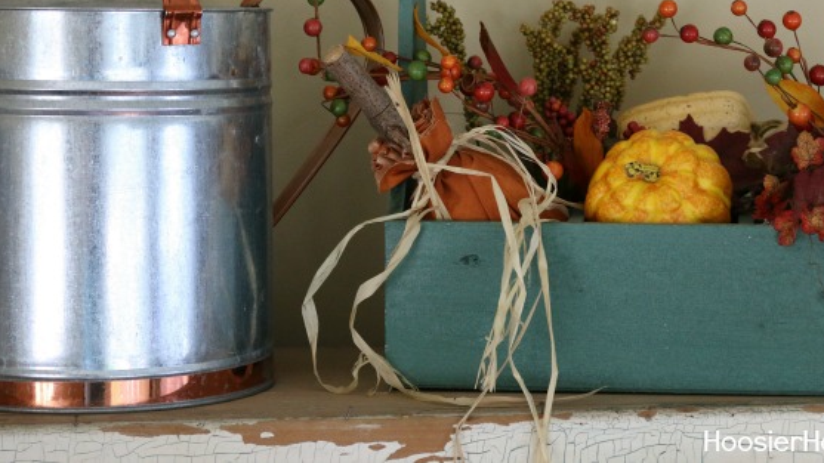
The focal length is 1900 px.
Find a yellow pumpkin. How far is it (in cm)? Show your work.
Position in the image: (660, 182)
Edge pixels: (589, 185), (730, 181)
Size in the image = sqrt((730 - 589)^2 + (185 - 181)^2) = 141 px
Actual size: about 8.9 cm
Depth = focal length * actual size / size in the image = 1900 * 8.9 / 141 = 119.9 cm
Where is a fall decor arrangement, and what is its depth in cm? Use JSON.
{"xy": [666, 136], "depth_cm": 120.8}
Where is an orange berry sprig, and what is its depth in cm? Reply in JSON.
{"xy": [753, 58], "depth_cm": 121.8}
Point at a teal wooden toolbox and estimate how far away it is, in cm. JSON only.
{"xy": [675, 268], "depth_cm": 117.8}
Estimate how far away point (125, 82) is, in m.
1.175
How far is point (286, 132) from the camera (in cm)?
147.3
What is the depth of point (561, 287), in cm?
118.8
